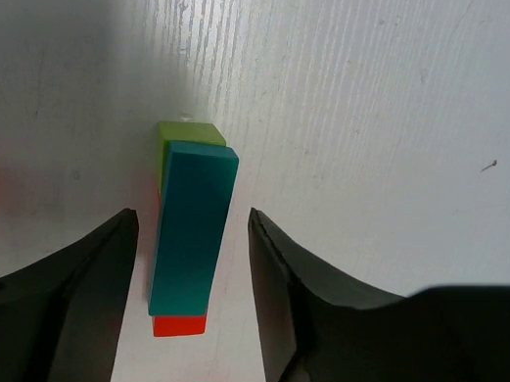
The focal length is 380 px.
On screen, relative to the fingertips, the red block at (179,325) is lower.
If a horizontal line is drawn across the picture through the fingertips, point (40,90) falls above it.
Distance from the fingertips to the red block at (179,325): 65 millimetres.
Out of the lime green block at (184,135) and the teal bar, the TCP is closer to the teal bar.
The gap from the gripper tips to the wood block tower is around 4 millimetres.
